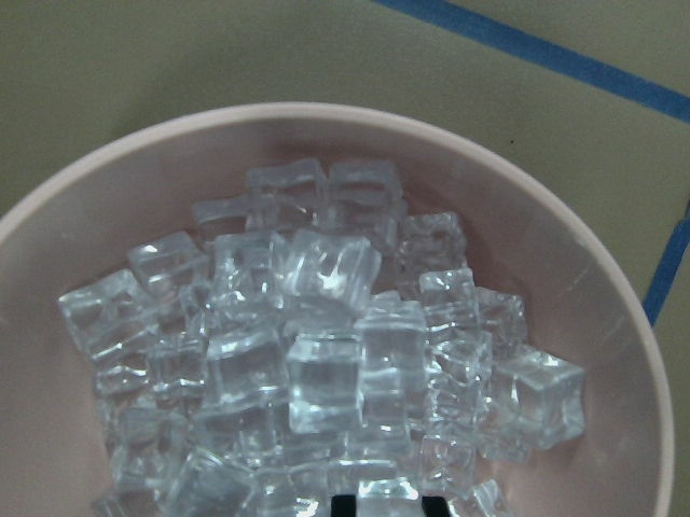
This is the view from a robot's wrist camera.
farther from viewpoint pixel [207, 84] vs pixel [618, 501]: pixel [207, 84]
nearer of pixel [147, 89] and pixel [374, 471]: pixel [374, 471]
pixel [606, 348] depth from viewpoint (inches): 5.6
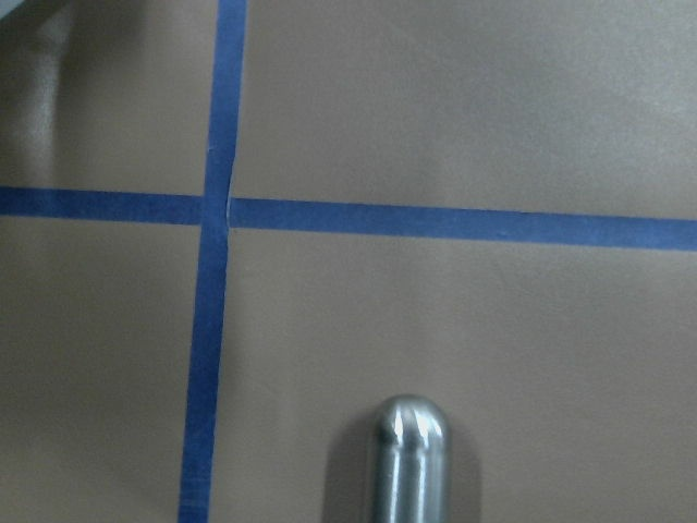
pixel [83, 361] depth from viewpoint (inches): 6.5
